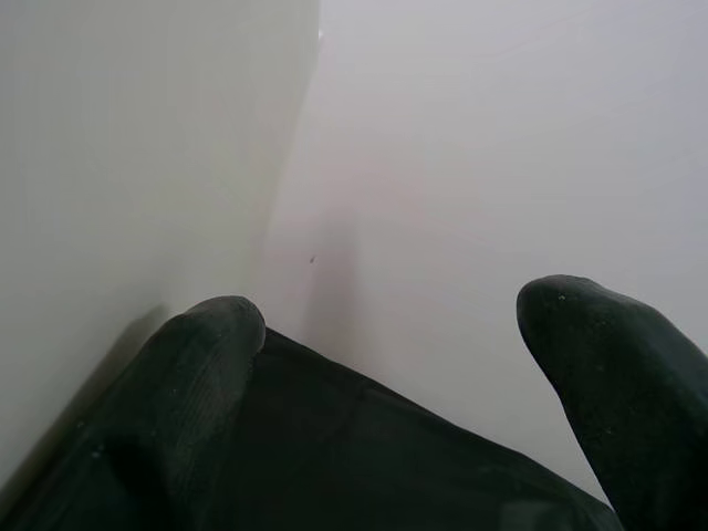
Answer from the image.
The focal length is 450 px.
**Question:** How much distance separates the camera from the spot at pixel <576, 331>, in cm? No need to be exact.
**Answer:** Around 8 centimeters

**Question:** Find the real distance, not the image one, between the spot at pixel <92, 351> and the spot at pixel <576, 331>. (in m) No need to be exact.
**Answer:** Around 0.09 meters

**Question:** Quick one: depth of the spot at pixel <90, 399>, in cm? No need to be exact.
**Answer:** Around 8 centimeters

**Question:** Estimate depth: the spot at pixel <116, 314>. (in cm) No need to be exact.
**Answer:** Around 8 centimeters

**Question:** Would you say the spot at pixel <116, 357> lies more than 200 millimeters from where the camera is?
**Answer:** No

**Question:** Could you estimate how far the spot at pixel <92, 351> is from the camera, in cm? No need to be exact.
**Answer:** Around 8 centimeters

